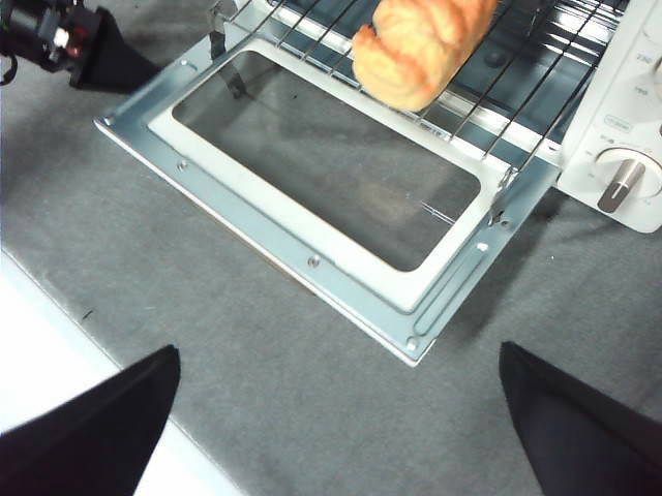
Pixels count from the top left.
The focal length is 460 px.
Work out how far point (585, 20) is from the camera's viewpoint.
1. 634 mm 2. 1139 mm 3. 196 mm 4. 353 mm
4
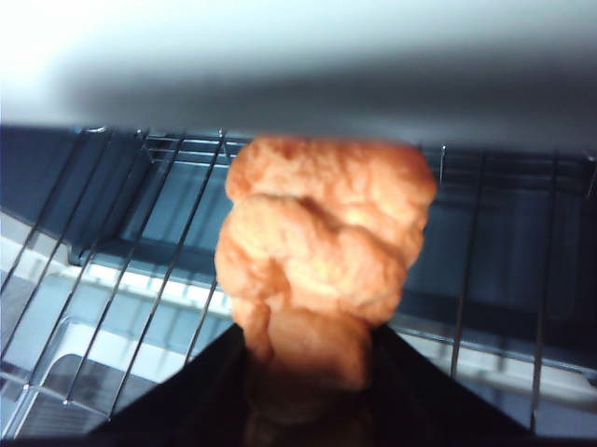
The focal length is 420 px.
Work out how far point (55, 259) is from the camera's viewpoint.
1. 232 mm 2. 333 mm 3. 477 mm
1
